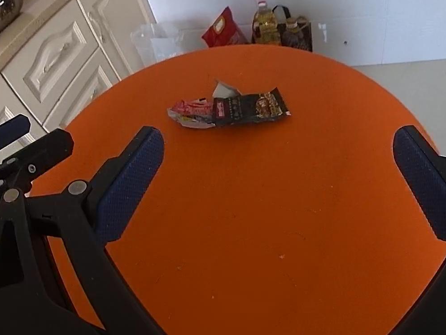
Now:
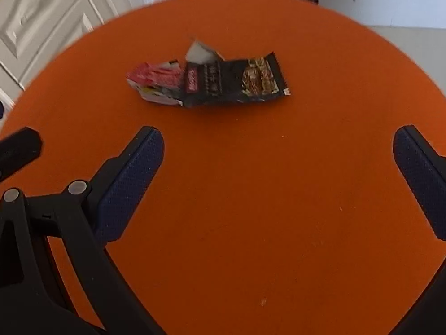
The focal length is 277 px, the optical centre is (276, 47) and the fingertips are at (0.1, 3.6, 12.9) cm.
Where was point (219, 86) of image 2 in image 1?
[240, 113]
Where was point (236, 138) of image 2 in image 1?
[255, 146]
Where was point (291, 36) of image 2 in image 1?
[291, 75]
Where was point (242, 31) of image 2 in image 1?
[253, 75]
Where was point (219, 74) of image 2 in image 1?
[239, 104]
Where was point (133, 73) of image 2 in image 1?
[174, 107]
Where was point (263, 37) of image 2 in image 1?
[268, 78]
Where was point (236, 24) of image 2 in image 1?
[247, 70]
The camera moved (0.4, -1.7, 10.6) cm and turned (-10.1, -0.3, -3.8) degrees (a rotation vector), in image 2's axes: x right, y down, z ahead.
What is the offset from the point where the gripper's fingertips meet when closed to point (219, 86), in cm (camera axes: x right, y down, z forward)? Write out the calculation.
Same point in image 1: (240, 113)
Lens distortion: small
With the camera's turn undone = (240, 113) rotated by (10.1, 0.3, 3.8) degrees = (240, 61)
Parallax in y = 61 - 86 = -25 px
Pixels from centre = 61 - 47 = 14 px
Depth = (focal length * move down - pixels from centre * move ahead) / parallax = (277 * (-1.7) - 14 * 10.6) / (-25) = (-470.9 - 148.4) / (-25) = -619.3 / (-25) = 24.8 cm
Right of the camera = (x - centre x) * depth / focal length = (219 - 276) * 24.8 / 277 = -5.1 cm
Down from the camera = (y - centre y) * depth / focal length = (86 - 47) * 24.8 / 277 = 3.5 cm
From the fingertips = (right, down, depth) - fingertips = (-5.1, 3.5, 24.8) - (0.1, 3.6, 12.9) = (-5.2, -0.1, 11.9) cm
Between the fingers? no
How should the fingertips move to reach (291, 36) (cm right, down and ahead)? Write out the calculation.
Same point in image 1: (291, 75)
Lens distortion: small
With the camera's turn undone = (291, 75) rotated by (10.1, 0.3, 3.8) degrees = (292, 27)
Parallax in y = 27 - 36 = -9 px, too small to triangulate
Depth by eye ≈ 29.8 cm
Right of the camera = (x - centre x) * depth / focal length = (291 - 276) * 29.8 / 277 = 1.6 cm
Down from the camera = (y - centre y) * depth / focal length = (36 - 47) * 29.8 / 277 = -1.2 cm
From the fingertips = (right, down, depth) - fingertips = (1.6, -1.2, 29.8) - (0.1, 3.6, 12.9) = (1.5, -4.8, 16.9) cm
Between the fingers? no
